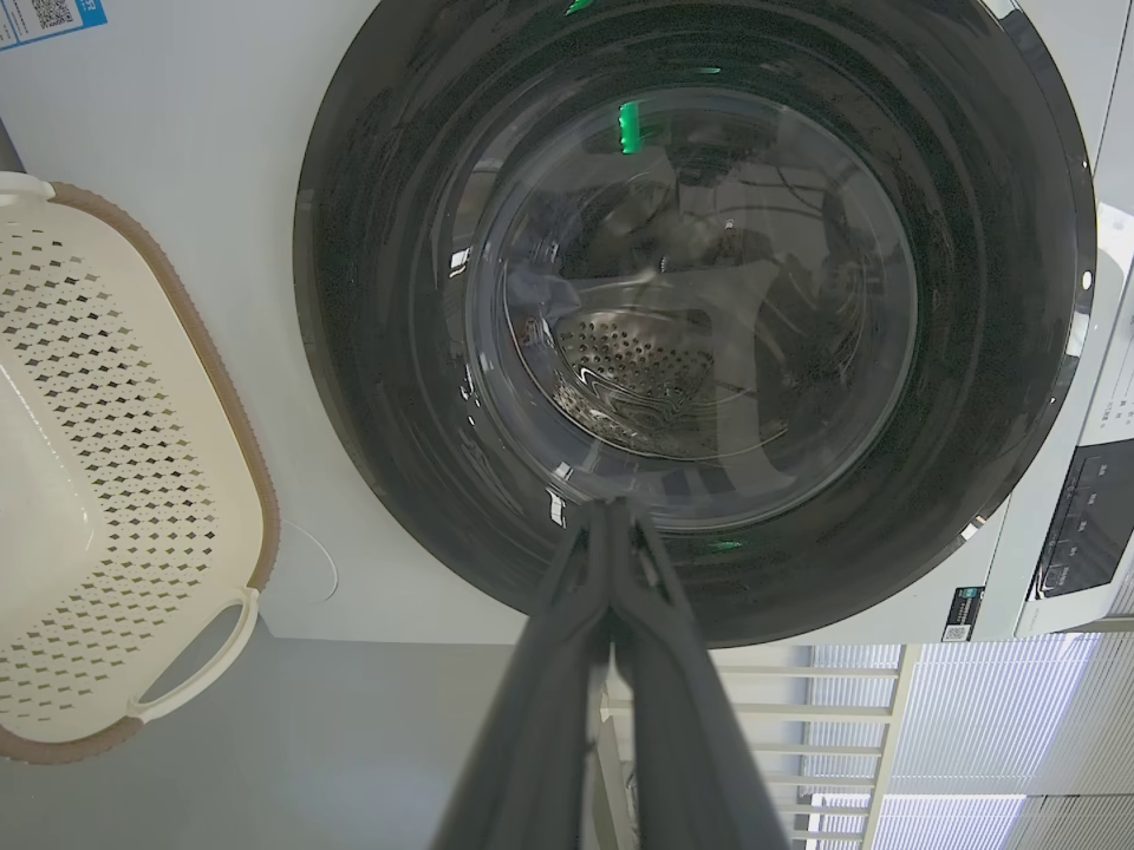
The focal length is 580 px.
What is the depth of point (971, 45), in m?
0.258
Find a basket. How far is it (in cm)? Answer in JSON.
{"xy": [73, 499], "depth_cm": 40.2}
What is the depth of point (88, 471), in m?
0.404
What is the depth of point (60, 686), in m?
0.322
